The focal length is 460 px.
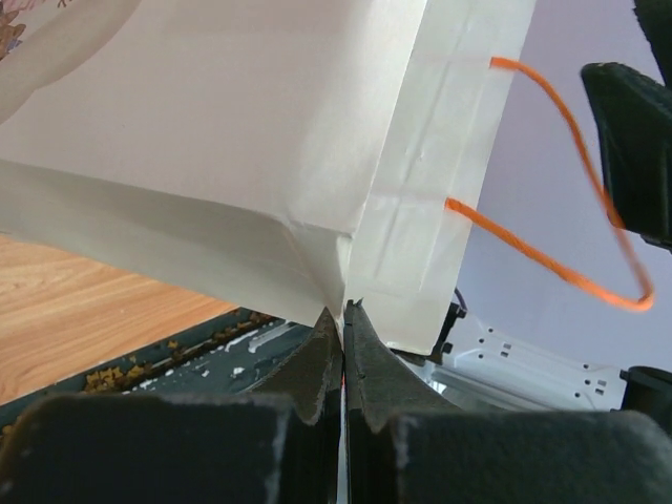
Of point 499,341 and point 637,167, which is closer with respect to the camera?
point 637,167

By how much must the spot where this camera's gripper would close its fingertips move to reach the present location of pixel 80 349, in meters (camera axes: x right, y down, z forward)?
(-0.197, 0.055, 0.197)

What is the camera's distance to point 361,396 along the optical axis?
75mm

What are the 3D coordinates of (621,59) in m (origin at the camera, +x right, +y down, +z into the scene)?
(0.420, -0.284, 0.654)

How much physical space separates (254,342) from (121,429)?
482 millimetres

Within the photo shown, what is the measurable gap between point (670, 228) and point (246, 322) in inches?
15.82

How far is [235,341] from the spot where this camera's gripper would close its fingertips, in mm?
355

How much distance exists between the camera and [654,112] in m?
0.154

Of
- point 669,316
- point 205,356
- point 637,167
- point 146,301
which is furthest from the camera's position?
point 669,316

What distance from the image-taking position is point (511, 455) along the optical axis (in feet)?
0.102

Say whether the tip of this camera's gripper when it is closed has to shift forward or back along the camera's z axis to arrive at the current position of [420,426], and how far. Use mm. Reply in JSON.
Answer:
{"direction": "back", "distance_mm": 116}

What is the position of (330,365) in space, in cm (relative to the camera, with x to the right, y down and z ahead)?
(-0.1, 2.3, 9.2)

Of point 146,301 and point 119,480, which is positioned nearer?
point 119,480

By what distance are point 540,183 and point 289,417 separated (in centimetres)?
81.9

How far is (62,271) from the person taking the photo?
0.326 m

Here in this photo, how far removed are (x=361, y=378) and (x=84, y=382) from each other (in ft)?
1.182

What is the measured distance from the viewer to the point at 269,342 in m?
0.520

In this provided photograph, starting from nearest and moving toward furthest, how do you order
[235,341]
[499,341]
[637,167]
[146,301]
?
[637,167]
[146,301]
[235,341]
[499,341]

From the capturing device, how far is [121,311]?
0.368m

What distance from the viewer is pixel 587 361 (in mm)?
783

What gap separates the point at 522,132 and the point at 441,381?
0.443 metres

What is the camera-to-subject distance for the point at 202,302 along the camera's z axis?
431 millimetres

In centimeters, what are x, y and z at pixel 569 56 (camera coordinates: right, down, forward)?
(36.3, -30.4, 69.3)

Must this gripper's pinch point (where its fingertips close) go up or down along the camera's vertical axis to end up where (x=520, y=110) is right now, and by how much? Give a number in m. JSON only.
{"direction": "up", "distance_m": 0.256}

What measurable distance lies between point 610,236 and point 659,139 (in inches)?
25.35

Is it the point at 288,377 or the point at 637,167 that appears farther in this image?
the point at 637,167

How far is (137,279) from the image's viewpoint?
1.225 feet
